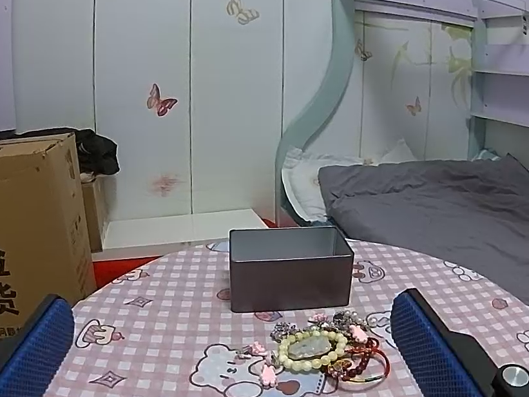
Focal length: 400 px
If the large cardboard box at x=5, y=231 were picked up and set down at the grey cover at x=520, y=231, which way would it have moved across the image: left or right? right
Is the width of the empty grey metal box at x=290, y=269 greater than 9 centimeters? yes
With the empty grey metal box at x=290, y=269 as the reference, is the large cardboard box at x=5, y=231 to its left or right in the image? left
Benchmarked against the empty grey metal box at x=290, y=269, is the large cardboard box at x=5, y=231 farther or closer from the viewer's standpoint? farther
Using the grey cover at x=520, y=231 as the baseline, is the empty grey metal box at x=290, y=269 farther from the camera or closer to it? closer
